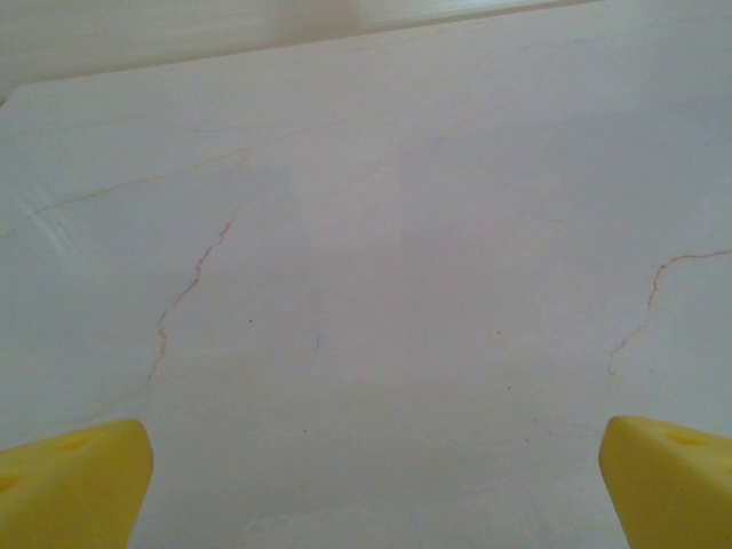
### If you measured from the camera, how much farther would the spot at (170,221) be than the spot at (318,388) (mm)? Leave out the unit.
74

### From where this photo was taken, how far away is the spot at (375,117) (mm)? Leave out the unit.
297

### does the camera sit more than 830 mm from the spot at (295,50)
No

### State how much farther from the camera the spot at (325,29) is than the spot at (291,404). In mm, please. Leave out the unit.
230

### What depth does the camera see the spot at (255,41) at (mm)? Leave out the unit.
401

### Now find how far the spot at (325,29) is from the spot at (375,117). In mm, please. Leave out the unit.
160

